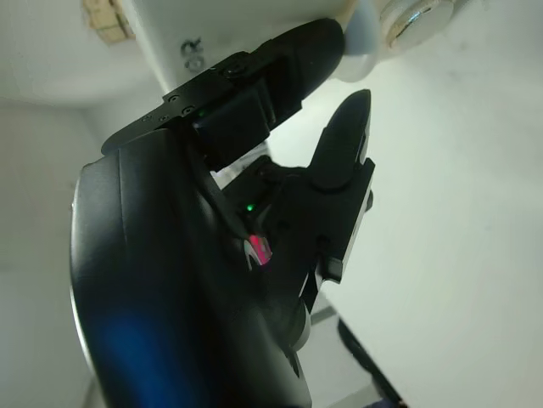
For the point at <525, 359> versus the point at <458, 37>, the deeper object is the point at <525, 359>.
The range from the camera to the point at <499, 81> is 133 millimetres.
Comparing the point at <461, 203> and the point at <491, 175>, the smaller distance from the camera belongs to the point at <491, 175>.
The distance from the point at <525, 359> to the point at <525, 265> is 85 millimetres.
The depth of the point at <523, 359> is 184 millimetres.
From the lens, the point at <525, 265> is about 161 millimetres away.
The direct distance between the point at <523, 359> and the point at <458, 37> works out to 236 millimetres.
